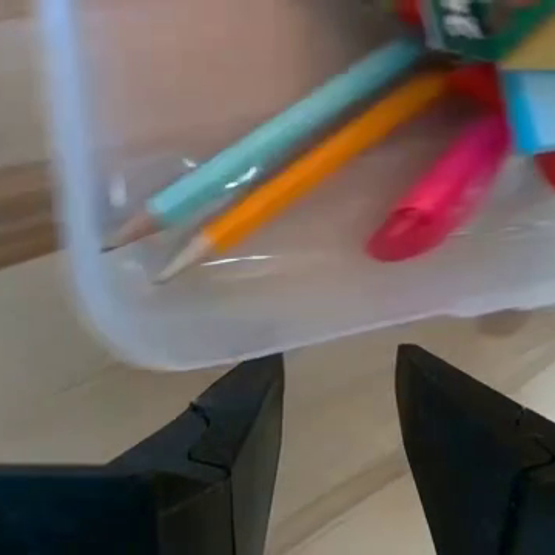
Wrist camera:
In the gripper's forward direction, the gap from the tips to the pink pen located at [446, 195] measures 1.1 inches.
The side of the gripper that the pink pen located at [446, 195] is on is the right.
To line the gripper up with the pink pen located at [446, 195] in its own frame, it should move 1.0 inches to the right and 1.3 inches up.
